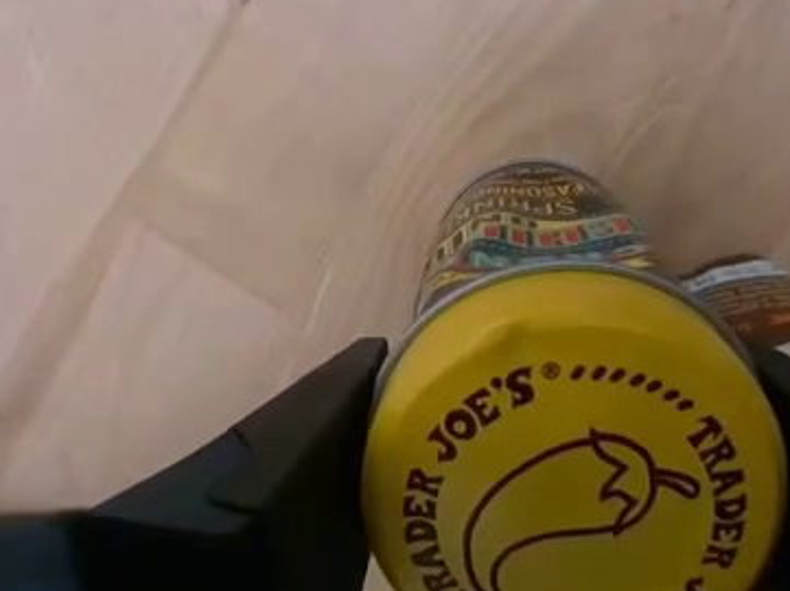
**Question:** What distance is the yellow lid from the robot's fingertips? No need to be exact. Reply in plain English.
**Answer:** The gap between the jaw tips and the yellow lid is about 0.03 meters.

